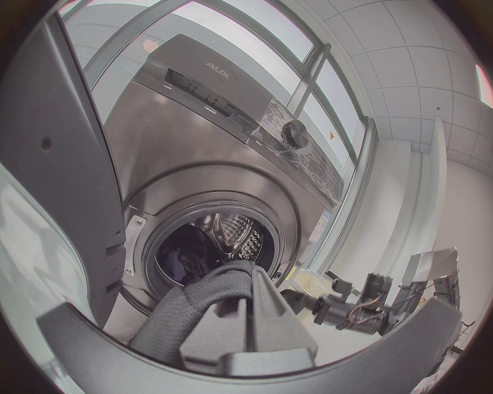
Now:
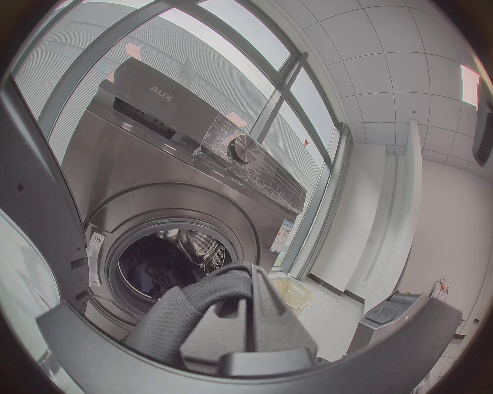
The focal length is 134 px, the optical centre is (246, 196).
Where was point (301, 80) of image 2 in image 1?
[326, 72]
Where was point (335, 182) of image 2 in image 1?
[360, 178]
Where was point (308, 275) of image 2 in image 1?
[327, 272]
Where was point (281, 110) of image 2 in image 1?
[307, 102]
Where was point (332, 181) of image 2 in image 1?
[357, 177]
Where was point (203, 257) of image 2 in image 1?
[233, 247]
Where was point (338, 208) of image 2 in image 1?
[361, 206]
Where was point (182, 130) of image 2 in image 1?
[242, 109]
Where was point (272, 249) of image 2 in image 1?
[310, 239]
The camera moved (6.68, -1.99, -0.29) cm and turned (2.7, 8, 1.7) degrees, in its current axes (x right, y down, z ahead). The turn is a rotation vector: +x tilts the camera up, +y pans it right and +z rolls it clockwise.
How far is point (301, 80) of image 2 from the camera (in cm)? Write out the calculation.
In image 1: (326, 72)
Lens distortion: too large to triangulate
Depth ≈ 133.8 cm
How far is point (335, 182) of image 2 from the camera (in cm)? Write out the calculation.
In image 1: (360, 178)
Lens distortion: too large to triangulate
Depth ≈ 194.5 cm
